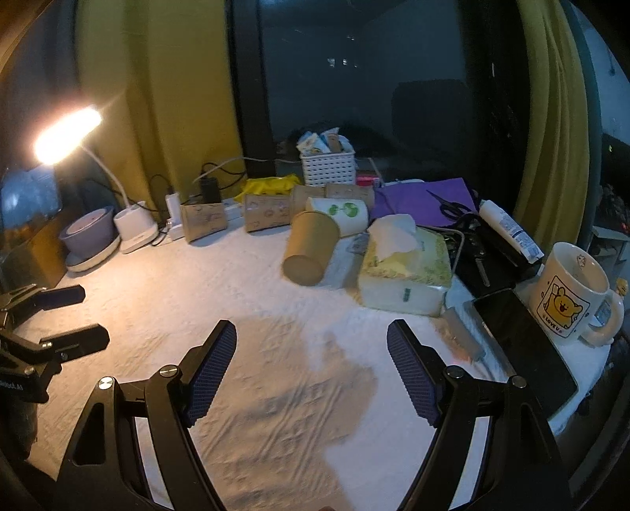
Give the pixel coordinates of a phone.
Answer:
(523, 346)

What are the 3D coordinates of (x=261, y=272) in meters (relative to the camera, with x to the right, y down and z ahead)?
(-0.070, 0.020, 0.331)

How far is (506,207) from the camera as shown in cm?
70.3

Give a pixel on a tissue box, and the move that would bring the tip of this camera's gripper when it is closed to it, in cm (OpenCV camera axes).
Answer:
(405, 271), offset (8.8, -2.4, 8.8)

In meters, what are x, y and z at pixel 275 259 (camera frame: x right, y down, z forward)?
(-0.054, 0.003, 0.353)

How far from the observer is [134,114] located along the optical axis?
0.336 meters

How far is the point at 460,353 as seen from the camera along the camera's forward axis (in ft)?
0.614

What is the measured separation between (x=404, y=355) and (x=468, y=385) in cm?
3.4

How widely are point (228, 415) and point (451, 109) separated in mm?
961

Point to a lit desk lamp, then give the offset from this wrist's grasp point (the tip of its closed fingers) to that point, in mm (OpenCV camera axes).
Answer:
(133, 232), offset (-410, -94, 314)

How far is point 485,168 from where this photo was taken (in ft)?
2.383

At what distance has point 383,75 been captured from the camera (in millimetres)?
507

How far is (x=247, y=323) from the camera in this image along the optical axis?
254 mm

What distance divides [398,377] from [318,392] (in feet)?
0.233

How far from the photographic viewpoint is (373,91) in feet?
1.726

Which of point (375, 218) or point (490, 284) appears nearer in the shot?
point (490, 284)

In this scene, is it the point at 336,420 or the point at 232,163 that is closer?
the point at 336,420

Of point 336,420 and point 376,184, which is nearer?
point 336,420

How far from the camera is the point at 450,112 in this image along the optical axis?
24.45 inches

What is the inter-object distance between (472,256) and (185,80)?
586mm

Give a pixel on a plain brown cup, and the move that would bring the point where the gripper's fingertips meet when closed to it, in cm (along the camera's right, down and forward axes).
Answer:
(310,249), offset (-0.2, -4.5, 14.8)

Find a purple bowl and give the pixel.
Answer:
[89, 232]

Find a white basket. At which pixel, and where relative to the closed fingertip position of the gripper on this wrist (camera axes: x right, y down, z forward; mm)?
(328, 168), offset (31, -202, 301)
